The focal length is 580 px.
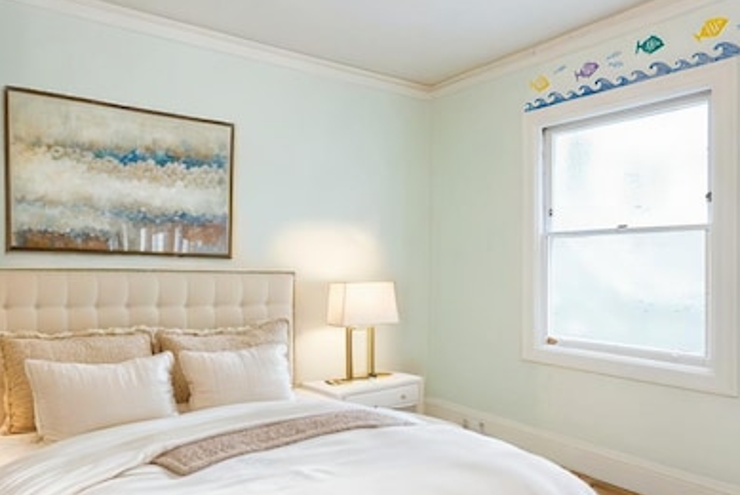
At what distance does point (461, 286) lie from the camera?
4373mm

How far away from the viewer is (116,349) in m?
2.64

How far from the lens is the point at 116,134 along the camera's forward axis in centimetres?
308

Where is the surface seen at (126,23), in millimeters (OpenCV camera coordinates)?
(-1323, -1199, 3175)

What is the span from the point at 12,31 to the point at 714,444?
406cm

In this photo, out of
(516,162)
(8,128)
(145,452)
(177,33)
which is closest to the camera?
(145,452)

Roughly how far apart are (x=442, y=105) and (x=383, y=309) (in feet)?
5.67

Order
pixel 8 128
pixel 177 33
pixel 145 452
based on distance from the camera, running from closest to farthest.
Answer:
pixel 145 452 < pixel 8 128 < pixel 177 33

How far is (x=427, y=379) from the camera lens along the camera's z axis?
458 centimetres

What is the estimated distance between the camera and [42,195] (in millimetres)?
2832

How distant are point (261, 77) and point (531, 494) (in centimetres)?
293

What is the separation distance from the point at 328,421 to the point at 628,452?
2.02 metres

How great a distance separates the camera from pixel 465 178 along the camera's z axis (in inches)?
173

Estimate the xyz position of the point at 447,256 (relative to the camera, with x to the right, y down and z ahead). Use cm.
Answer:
(58, 8, 449)

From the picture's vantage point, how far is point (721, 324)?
302 cm

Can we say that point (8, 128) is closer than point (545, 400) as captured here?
Yes

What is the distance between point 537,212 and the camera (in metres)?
3.92

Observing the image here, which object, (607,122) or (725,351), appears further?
(607,122)

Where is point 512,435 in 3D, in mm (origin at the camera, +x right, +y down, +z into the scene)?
(964, 1284, 3943)

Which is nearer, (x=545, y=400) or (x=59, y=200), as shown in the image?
(x=59, y=200)

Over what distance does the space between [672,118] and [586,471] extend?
6.83ft

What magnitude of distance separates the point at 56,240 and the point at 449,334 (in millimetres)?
2805

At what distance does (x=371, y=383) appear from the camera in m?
3.69
